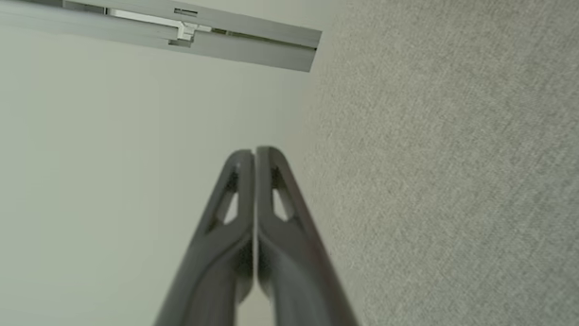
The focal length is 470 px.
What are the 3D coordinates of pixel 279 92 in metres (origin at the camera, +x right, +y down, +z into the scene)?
(-0.017, -0.123, 0.808)

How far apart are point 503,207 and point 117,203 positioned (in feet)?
2.664

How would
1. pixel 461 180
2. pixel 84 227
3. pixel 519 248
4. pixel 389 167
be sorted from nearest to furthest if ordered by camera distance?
1. pixel 519 248
2. pixel 461 180
3. pixel 389 167
4. pixel 84 227

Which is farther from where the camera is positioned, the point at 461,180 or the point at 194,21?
the point at 194,21

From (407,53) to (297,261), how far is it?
0.219 metres

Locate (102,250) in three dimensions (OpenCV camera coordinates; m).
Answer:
(-0.388, 0.184, 0.956)

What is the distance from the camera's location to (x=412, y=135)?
0.255m

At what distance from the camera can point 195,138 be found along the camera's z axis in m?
0.834

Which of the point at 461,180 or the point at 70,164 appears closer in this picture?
the point at 461,180

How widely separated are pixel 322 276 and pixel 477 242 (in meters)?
0.152

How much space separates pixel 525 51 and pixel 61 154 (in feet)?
2.599

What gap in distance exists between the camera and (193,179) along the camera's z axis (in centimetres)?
88.6

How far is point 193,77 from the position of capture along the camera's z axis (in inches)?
30.06

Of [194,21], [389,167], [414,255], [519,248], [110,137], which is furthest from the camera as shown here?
[110,137]

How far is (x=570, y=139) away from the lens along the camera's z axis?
17.0 centimetres

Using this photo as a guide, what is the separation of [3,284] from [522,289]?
3.526 ft

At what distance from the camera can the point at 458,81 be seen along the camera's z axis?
8.89 inches

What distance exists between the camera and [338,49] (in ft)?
1.229

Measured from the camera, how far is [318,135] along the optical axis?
15.31 inches

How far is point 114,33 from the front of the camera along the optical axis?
695mm

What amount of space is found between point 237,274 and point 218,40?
70.0 centimetres

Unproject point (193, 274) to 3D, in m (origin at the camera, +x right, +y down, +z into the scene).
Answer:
(-0.015, 0.017, 0.072)
